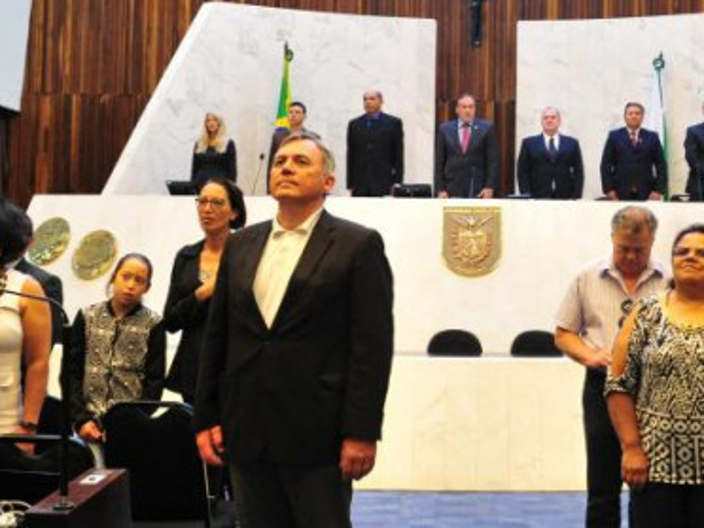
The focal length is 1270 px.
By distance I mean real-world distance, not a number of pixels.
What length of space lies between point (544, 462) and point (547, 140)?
4.10m

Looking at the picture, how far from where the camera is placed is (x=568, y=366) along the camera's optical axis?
659cm

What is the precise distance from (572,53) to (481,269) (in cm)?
454

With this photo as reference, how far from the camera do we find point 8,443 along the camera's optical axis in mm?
3574

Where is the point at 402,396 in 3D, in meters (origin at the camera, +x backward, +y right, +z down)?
(-6.76, 0.27, 0.69)

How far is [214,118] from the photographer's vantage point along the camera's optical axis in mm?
10334

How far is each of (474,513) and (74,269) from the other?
3608 millimetres

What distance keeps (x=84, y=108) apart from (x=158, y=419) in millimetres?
9026

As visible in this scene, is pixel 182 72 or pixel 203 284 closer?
pixel 203 284

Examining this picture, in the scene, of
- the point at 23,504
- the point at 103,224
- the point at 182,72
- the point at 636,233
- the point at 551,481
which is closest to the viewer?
the point at 23,504

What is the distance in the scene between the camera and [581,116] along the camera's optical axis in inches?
464

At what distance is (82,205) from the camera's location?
878cm

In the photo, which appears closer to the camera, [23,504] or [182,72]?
[23,504]

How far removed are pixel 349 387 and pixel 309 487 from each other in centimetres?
28

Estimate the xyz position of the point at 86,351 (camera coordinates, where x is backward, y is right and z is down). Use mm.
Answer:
(-4516, -894, 291)

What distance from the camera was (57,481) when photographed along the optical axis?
10.3 ft

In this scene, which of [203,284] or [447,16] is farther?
[447,16]

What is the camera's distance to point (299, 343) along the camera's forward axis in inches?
128

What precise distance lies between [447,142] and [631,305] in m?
6.28

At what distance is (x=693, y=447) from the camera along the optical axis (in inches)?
136

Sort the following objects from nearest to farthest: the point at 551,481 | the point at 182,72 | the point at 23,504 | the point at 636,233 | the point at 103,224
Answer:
the point at 23,504, the point at 636,233, the point at 551,481, the point at 103,224, the point at 182,72

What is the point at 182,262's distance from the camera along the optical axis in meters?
4.57

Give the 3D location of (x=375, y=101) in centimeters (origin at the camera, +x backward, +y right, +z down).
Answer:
(-1000, 19, -128)
